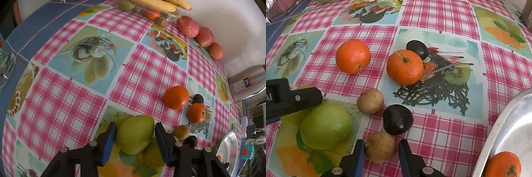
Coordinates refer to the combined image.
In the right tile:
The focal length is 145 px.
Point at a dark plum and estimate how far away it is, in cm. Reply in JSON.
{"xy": [398, 119], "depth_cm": 11.9}
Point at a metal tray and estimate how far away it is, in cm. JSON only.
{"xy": [497, 128], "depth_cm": 8.6}
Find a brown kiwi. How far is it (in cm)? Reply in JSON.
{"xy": [381, 146], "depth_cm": 11.0}
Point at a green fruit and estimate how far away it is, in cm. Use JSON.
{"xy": [326, 125], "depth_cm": 11.5}
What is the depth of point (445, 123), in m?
0.128
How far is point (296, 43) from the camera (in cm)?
22.7
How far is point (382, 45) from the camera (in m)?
0.180
